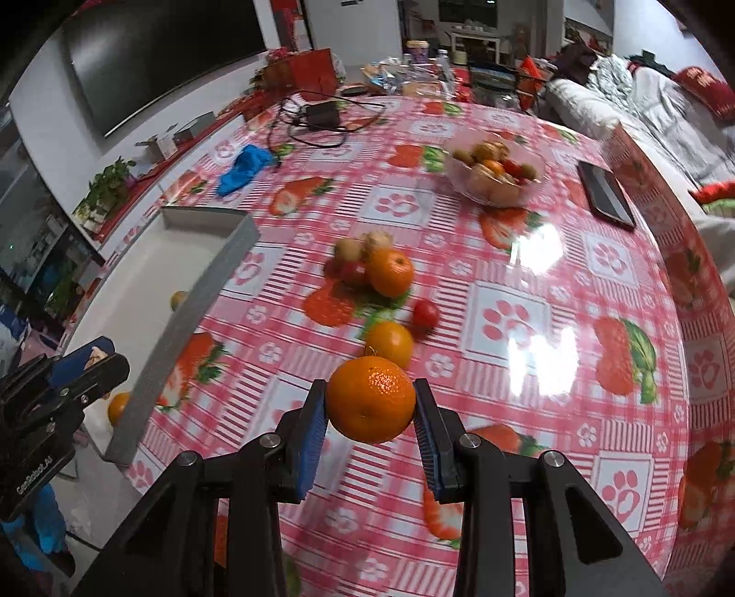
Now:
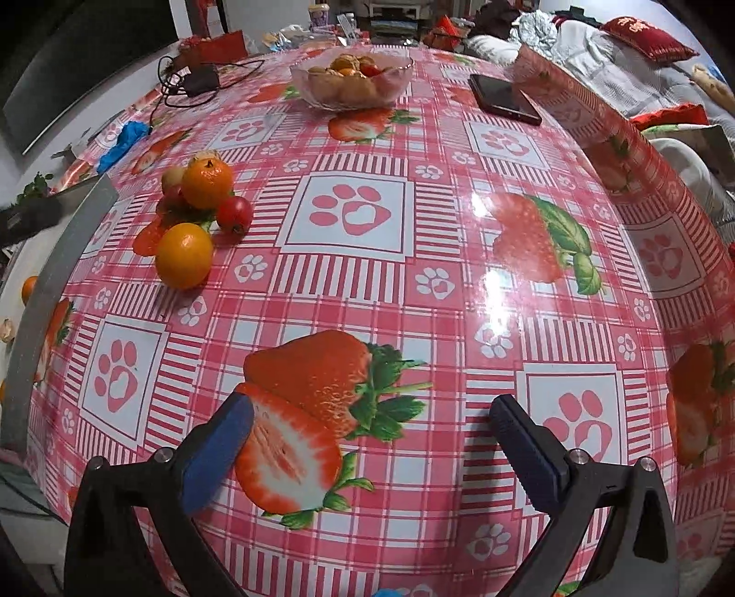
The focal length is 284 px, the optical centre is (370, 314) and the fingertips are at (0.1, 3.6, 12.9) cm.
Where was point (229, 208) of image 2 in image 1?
[421, 309]
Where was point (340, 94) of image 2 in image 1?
[490, 193]
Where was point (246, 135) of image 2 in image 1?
[402, 211]
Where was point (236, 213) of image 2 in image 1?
[429, 316]
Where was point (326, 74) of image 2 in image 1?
[478, 168]
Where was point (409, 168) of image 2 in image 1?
[547, 289]
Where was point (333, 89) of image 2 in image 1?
[484, 186]
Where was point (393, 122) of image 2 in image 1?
[529, 228]
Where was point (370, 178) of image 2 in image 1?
[522, 297]
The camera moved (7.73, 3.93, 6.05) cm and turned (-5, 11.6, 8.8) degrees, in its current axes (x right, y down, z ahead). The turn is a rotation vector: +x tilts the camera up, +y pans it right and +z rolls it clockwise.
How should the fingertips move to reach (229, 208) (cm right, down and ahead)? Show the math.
In image 1: (421, 309)
Lens distortion: too large to triangulate
Depth by eye ≈ 13.8 cm
Right of the camera ≈ -7.9 cm
Down from the camera ≈ -6.0 cm
From the fingertips = (right, down, depth) − fingertips = (-7.9, -6.0, 13.8) − (0.1, 3.6, 12.9) = (-8.0, -9.6, 0.9) cm
Between the fingers? no
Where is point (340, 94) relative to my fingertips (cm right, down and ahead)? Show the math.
In image 1: (490, 193)
Lens distortion: too large to triangulate
Depth by eye ≈ 20.2 cm
Right of the camera ≈ -2.8 cm
Down from the camera ≈ -20.2 cm
From the fingertips = (right, down, depth) − fingertips = (-2.8, -20.2, 20.2) − (0.1, 3.6, 12.9) = (-2.9, -23.8, 7.3) cm
Between the fingers? no
